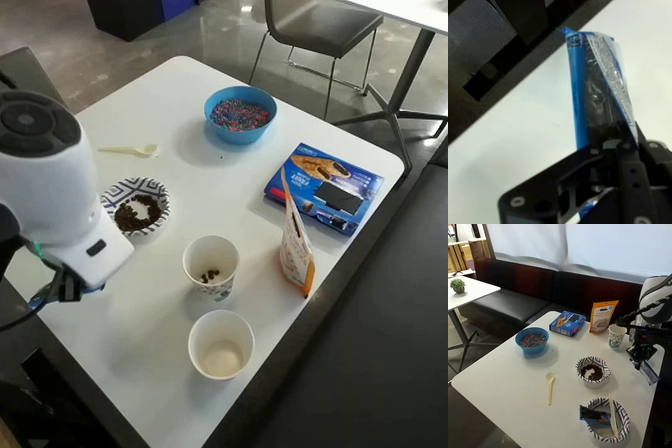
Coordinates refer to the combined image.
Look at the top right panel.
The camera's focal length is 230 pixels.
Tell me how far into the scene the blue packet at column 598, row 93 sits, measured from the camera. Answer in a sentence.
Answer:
The distance from the camera to the blue packet at column 598, row 93 comes out to 138 millimeters.
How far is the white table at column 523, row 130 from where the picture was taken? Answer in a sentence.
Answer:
The distance from the camera to the white table at column 523, row 130 is 229 millimeters.
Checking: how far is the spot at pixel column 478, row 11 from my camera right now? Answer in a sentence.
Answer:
Along the camera's viewing axis, the spot at pixel column 478, row 11 is 949 millimeters out.
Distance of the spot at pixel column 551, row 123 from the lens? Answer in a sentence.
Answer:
The picture puts the spot at pixel column 551, row 123 at a depth of 229 millimeters.
